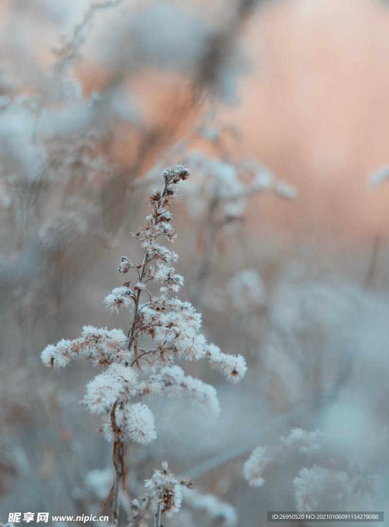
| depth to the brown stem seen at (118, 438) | 20.0 cm |
